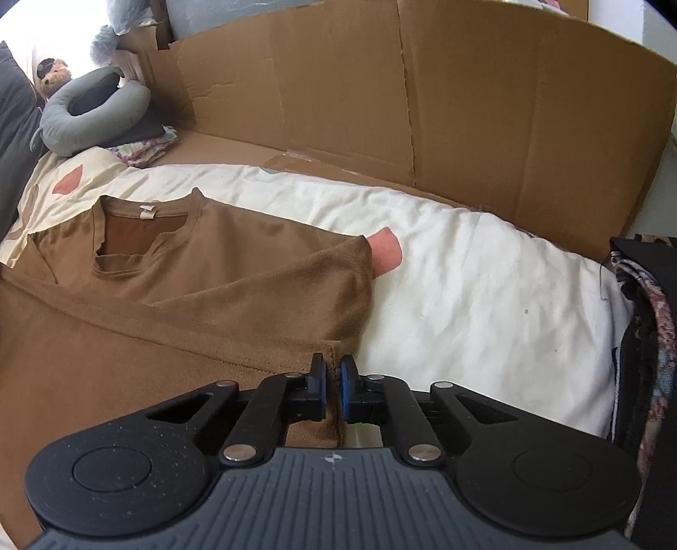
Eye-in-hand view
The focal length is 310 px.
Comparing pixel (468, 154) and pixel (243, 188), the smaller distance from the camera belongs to pixel (468, 154).
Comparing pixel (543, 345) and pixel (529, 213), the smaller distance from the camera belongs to pixel (543, 345).
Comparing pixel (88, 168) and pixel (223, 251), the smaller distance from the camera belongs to pixel (223, 251).
